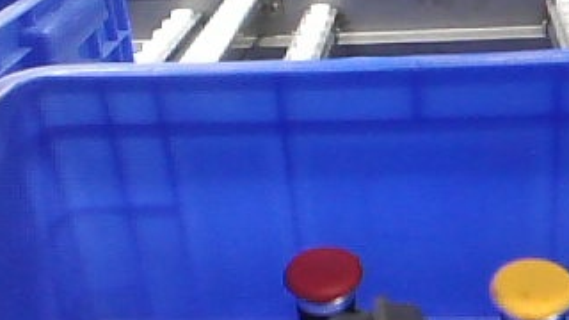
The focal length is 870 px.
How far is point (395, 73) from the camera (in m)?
0.420
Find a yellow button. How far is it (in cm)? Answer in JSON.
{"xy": [532, 288], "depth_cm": 38.5}
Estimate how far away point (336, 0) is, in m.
1.063
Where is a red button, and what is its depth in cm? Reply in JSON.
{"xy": [322, 276], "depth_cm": 41.0}
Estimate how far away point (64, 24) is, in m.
0.607
